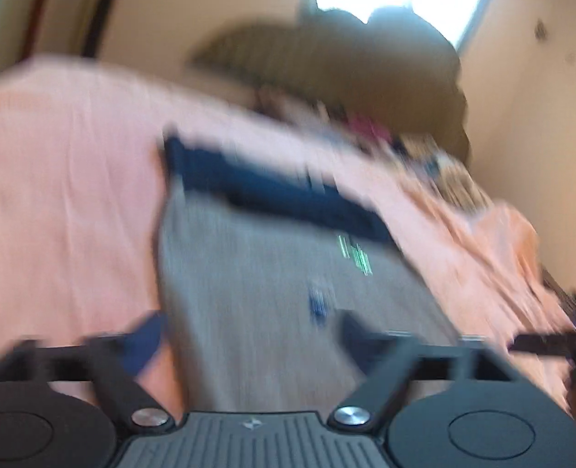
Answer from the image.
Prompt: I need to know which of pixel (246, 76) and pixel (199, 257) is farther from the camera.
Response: Pixel (246, 76)

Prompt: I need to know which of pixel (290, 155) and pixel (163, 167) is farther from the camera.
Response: Pixel (290, 155)

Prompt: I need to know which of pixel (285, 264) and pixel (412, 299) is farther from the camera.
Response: Pixel (412, 299)

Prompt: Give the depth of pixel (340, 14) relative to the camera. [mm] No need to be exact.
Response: 1418 millimetres

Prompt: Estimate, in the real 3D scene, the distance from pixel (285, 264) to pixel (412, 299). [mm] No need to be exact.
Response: 211 millimetres

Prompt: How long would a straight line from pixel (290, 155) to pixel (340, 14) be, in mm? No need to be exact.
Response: 1155 millimetres

